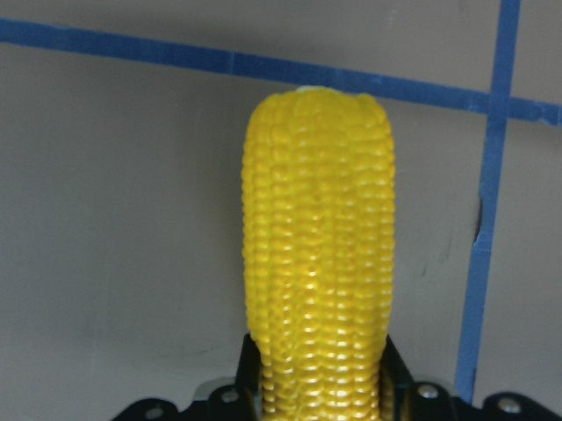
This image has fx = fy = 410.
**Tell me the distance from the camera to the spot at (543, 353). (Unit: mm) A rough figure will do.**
191 millimetres

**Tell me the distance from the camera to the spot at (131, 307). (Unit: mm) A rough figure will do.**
170 millimetres

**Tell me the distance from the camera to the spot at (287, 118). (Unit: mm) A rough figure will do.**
125 millimetres

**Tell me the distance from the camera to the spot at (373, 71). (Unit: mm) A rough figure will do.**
179 millimetres

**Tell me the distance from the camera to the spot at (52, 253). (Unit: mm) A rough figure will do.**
166 millimetres

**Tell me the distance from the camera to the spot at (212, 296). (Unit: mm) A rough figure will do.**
173 millimetres

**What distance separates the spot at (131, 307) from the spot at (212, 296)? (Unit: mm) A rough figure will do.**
34 millimetres

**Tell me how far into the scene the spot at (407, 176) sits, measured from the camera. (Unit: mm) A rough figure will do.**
181 millimetres

